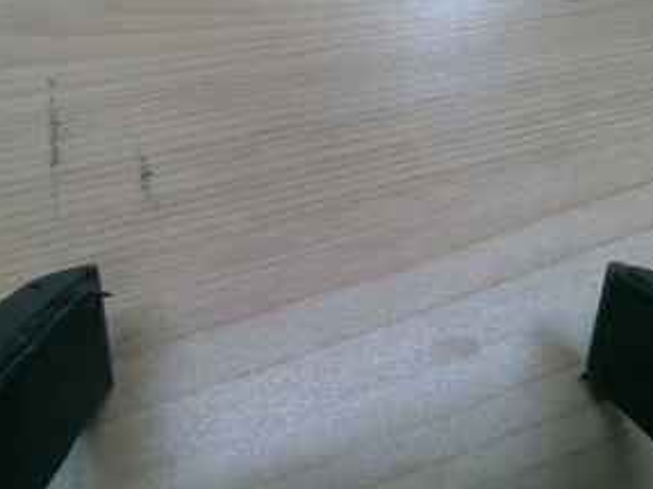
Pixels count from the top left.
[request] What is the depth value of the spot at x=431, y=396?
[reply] 9.4 centimetres
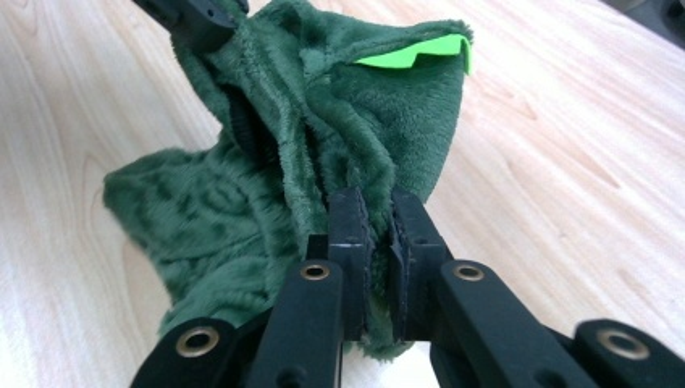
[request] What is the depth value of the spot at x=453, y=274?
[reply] 6.8 centimetres
